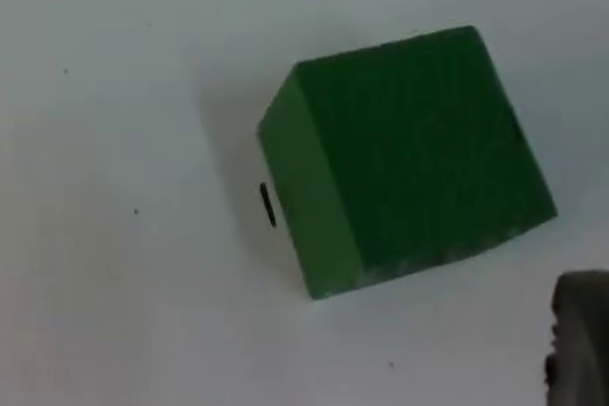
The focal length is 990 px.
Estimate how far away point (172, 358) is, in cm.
25.5
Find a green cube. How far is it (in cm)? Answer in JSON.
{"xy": [404, 167], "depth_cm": 22.7}
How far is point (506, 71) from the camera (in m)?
0.303
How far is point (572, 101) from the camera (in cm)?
30.1
